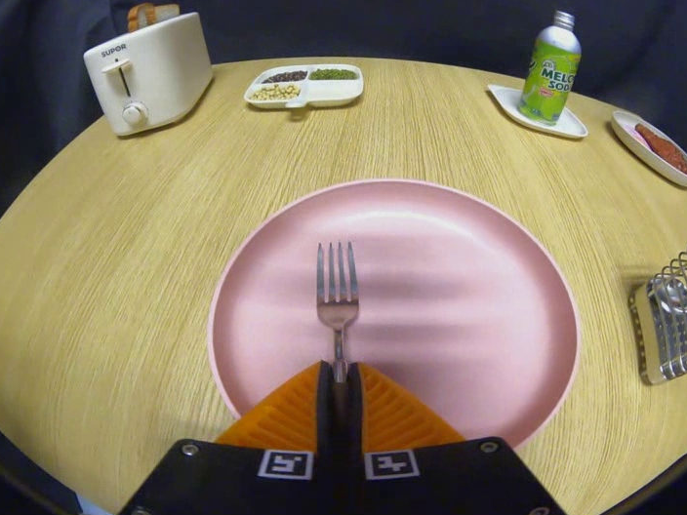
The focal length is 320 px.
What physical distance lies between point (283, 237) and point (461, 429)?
0.16 m

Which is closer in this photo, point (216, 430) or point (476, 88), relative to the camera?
point (216, 430)

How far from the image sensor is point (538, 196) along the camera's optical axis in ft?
0.84

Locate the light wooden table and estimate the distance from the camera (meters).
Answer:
(98, 263), 0.207 meters

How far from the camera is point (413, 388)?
152 mm

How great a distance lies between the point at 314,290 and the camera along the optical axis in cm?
18.7

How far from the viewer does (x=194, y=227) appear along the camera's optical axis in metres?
0.23

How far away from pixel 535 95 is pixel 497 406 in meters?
0.41

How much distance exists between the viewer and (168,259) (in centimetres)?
21.1

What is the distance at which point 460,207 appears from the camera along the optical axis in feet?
0.68

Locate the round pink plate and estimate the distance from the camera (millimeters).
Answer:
[450, 284], 191 millimeters

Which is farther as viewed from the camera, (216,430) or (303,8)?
(303,8)

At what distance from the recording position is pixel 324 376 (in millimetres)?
130

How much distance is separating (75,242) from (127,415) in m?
0.20

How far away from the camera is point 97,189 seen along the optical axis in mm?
269

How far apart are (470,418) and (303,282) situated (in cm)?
13.1

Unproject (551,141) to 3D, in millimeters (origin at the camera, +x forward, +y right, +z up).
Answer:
(320, 269, 165)

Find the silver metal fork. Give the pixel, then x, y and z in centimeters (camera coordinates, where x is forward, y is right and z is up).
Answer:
[338, 289], at (18.8, -0.3, -2.2)

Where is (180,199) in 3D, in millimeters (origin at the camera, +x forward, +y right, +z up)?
(253, -145, 57)

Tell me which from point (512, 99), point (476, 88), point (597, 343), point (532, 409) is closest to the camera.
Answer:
point (532, 409)
